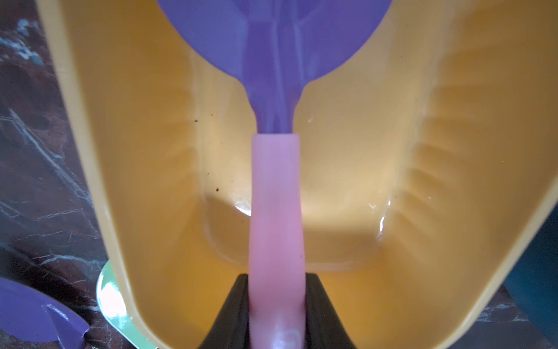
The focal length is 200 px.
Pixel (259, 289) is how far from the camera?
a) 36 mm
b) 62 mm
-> b)
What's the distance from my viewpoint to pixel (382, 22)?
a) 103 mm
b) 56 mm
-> a)
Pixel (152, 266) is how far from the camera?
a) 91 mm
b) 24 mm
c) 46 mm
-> a)
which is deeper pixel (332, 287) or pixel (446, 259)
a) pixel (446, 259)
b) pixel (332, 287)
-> b)
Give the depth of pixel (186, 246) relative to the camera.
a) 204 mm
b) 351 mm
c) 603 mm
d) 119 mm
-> d)
